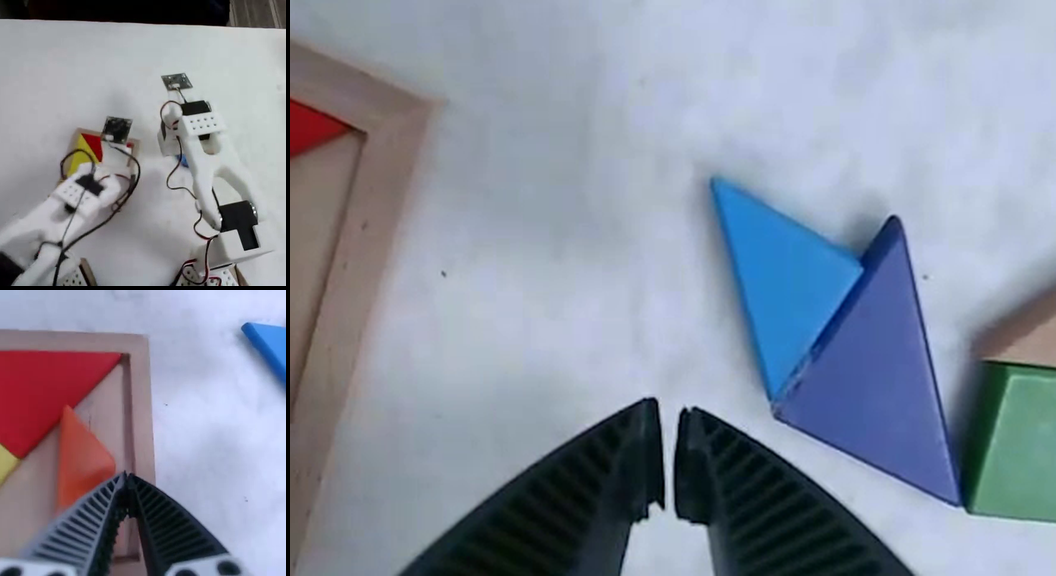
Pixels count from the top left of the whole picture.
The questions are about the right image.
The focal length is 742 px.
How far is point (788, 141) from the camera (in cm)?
14.2
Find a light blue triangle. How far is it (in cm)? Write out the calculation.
Pixel: (789, 283)
Endpoints: (739, 291), (856, 258)
Size in pixels = √((856 − 739)² + (291 − 258)²) = 122 px
Actual size ≈ 2.3 cm
Depth = focal length × actual size ÷ size in pixels = 742 × 2.3 ÷ 122 = 14.0 cm
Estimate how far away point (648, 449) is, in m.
0.120
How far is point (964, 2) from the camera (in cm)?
13.3
